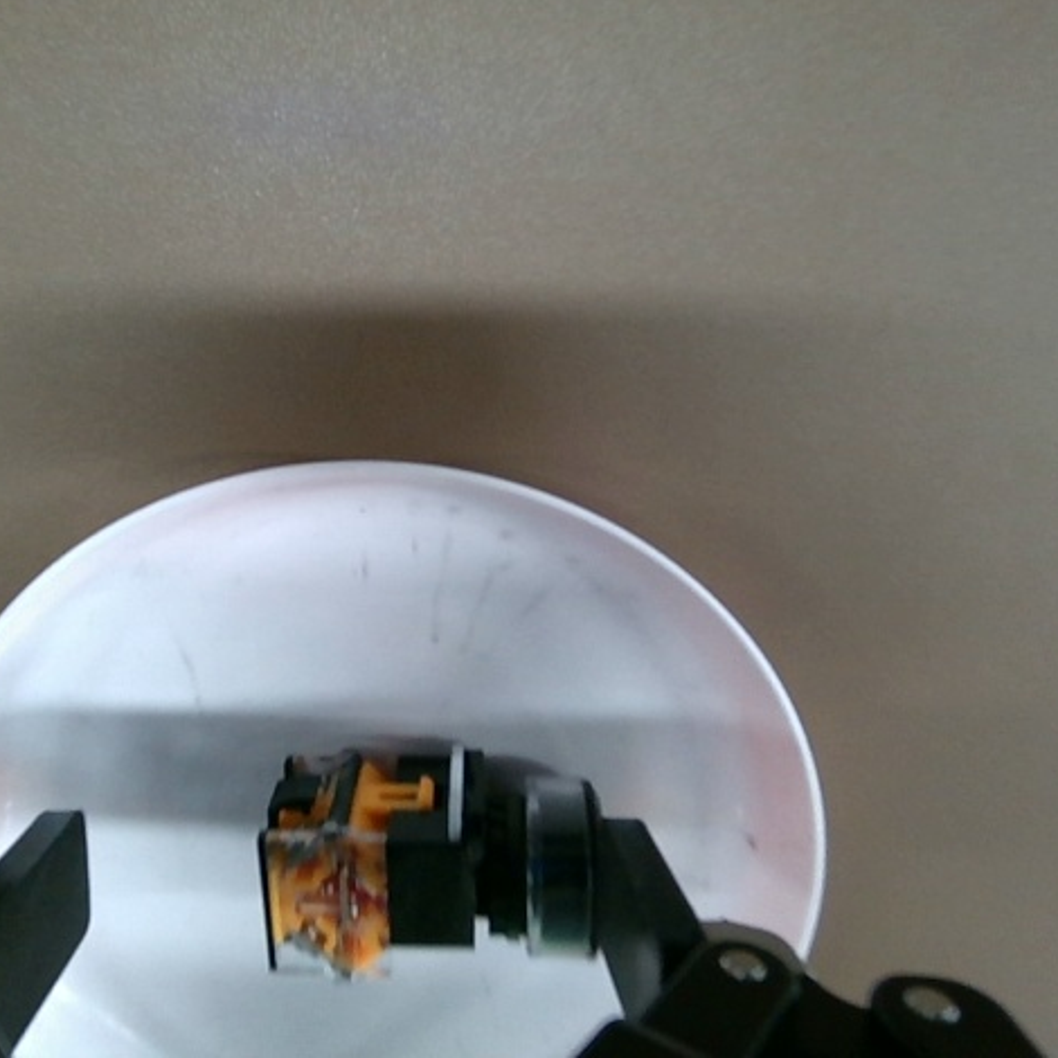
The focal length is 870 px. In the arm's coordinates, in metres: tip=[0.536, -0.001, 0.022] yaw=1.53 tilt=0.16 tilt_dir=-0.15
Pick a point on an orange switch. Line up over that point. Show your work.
Orange switch: pixel (404, 861)
Going straight down, the gripper lands at: (352, 831)
Gap right in the image ≈ 0.009 m
Gap up in the image ≈ -0.004 m
Image right, in the arm's axes = (cos(yaw), sin(yaw)) = (cos(1.53), sin(1.53)) = (0.041, 0.999)
Image up, in the arm's axes = (-sin(yaw), cos(yaw)) = (-0.999, 0.041)
Move = gap right × image right + gap up × image up = 0.009 × (0.041, 0.999) + (-0.004) × (-0.999, 0.041) = (0.004, 0.009) m
New position = tip + move = (0.536, -0.001) + (0.004, 0.009) = (0.540, 0.008) m
Length of the move = √(0.004² + 0.009²) = 0.010 m
Lined up before the move (within 0.02 m)? 0.010 < 0.02, so yes
